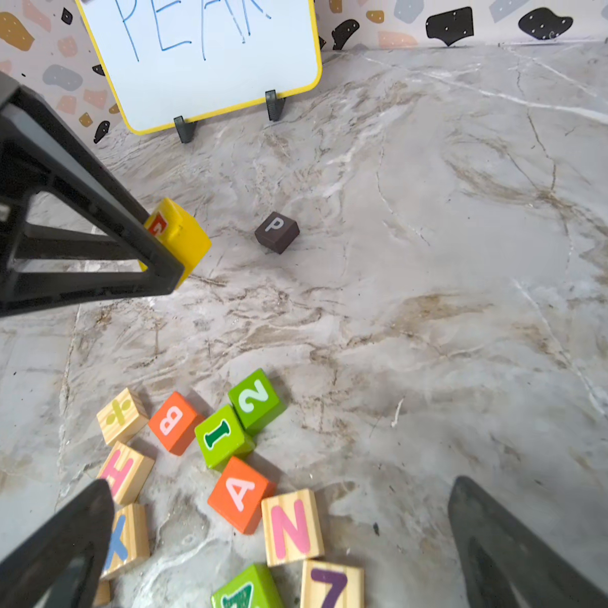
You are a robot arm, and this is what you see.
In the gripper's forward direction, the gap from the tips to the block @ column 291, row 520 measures 0.055 meters.
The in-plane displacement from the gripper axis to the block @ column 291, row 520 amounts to 0.004 meters to the right and 0.097 meters down.
